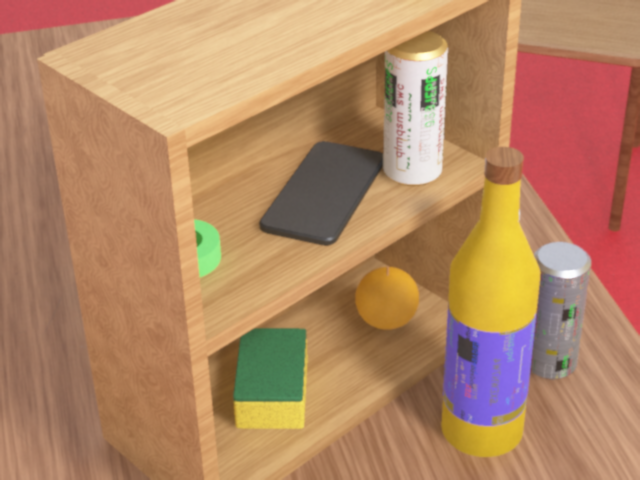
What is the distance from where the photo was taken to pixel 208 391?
984 mm

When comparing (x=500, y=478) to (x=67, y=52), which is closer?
(x=67, y=52)

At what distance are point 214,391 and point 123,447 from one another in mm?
105

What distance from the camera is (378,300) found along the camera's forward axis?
1217mm

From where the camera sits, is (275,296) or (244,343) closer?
(275,296)

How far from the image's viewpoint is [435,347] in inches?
48.46

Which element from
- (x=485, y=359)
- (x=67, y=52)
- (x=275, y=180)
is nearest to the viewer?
(x=67, y=52)

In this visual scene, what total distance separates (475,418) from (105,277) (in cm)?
35.3

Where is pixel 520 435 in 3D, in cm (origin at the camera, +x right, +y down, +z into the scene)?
(18.5, 18.0, 114.2)

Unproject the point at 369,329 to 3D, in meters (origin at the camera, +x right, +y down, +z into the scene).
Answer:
(0.050, 0.091, 1.255)

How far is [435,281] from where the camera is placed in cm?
128.8

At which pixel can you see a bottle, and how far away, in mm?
(491, 320), 1036 mm

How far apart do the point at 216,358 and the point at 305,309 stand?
0.374 ft

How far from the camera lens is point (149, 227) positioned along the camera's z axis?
90.7 cm

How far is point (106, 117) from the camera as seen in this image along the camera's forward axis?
0.88 metres

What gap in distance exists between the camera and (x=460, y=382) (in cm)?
109.2

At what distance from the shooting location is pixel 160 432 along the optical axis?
1.06 m

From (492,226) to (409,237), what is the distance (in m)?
0.28

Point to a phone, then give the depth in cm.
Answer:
[322,193], 109.9 cm
